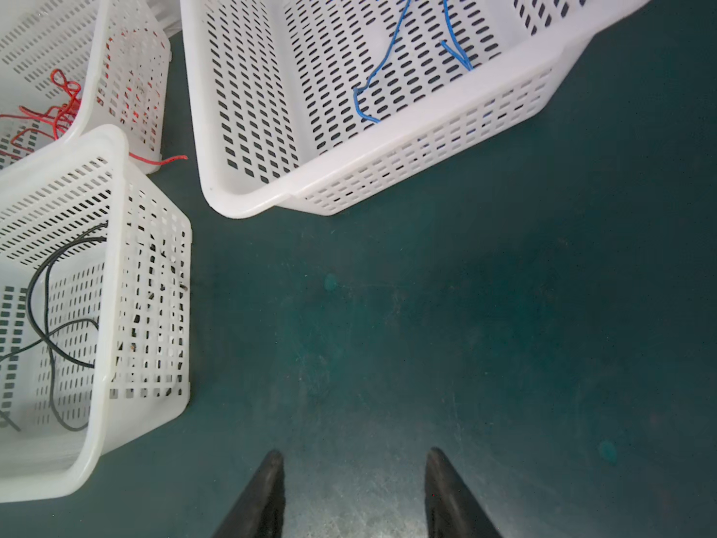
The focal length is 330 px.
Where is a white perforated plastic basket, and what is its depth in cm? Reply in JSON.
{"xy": [53, 193], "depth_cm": 33.0}
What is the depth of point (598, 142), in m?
0.222
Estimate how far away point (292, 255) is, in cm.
30.2
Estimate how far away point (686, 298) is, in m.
0.187
